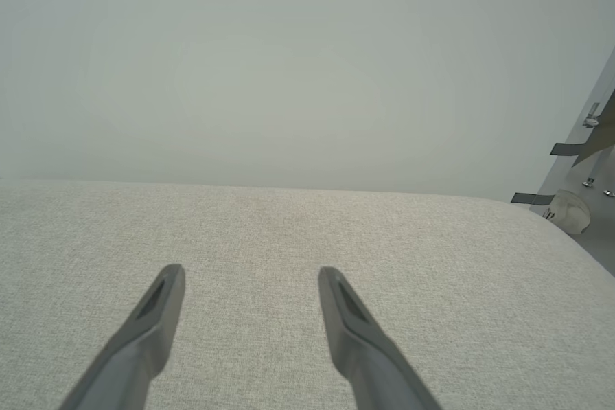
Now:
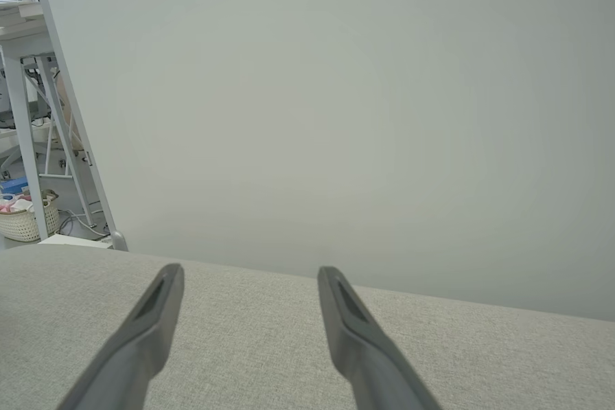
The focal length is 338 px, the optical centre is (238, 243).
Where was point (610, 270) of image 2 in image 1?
[415, 160]
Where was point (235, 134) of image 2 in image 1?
[100, 52]
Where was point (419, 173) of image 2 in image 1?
[271, 86]
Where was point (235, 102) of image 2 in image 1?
[96, 17]
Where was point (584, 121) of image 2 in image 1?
[388, 33]
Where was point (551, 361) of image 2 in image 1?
[352, 215]
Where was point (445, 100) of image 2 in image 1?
[284, 15]
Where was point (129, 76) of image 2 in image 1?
out of view
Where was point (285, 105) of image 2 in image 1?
[146, 20]
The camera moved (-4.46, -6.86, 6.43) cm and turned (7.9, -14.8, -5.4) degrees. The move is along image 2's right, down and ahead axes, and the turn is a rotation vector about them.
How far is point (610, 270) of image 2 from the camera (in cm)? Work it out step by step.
Match in image 1: (415, 160)
Lens distortion: too large to triangulate
Depth ~ 43.3 cm
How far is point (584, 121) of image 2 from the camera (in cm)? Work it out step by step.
Match in image 1: (388, 33)
Lens distortion: too large to triangulate
Depth ~ 37.8 cm
